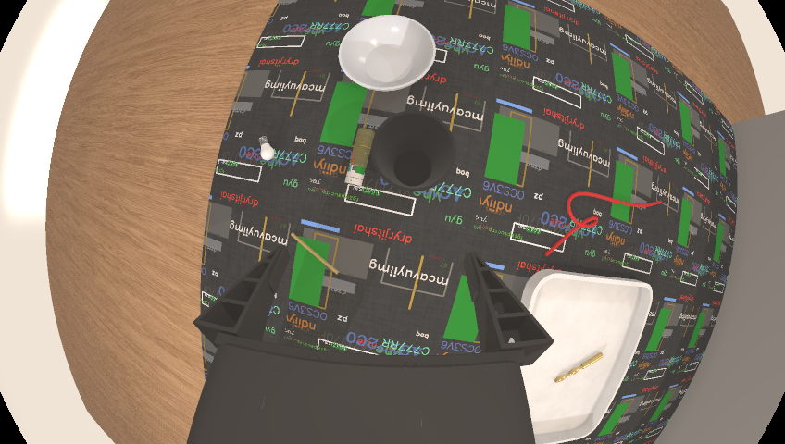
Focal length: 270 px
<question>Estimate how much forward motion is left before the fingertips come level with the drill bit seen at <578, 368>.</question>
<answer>The drill bit seen at <578, 368> is 0.5 centimetres ahead.</answer>
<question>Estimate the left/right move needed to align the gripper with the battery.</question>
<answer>From here, 3.4 centimetres left.</answer>
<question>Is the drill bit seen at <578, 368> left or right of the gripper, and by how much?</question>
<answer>Should be 30.5 centimetres right.</answer>
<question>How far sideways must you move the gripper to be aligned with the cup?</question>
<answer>Should be 3.1 centimetres right.</answer>
